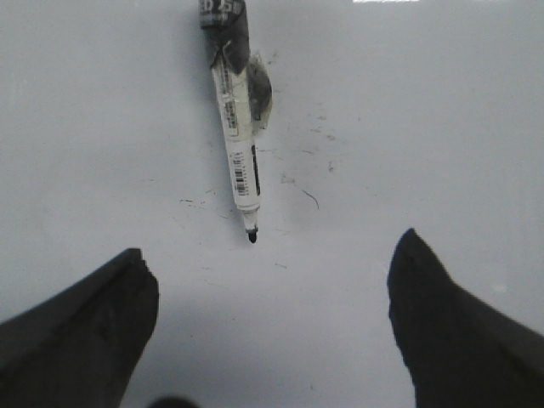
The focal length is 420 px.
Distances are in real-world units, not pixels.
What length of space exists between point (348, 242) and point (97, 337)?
0.183 meters

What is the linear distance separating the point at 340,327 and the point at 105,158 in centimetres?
17.9

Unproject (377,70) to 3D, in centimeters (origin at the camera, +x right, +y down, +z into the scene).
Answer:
(5.4, -5.9, 21.6)

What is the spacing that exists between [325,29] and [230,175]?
0.089 m

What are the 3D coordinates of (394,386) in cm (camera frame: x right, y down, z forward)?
(8.3, 13.6, 28.4)

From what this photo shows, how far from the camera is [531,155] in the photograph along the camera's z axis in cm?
22.5

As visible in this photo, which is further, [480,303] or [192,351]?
[192,351]

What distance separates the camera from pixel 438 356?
0.289 feet

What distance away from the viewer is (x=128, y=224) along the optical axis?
0.257 m

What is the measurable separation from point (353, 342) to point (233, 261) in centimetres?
9.6

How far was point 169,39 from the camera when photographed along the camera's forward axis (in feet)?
0.721

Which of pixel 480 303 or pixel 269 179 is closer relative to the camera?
pixel 480 303

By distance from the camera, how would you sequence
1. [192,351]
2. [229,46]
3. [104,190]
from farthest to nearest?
[192,351] > [104,190] > [229,46]

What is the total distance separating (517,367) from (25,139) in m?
0.262

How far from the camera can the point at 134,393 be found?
0.304 m

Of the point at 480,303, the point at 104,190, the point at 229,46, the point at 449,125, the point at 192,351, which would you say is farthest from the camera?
the point at 192,351

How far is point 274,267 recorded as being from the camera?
259 mm

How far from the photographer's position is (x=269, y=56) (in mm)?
218

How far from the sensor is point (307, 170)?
0.237m

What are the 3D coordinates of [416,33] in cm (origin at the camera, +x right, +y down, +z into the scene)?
(7.2, -7.5, 20.9)

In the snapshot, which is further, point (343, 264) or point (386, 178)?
point (343, 264)

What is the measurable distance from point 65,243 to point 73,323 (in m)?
0.210

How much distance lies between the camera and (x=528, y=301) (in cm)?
25.4
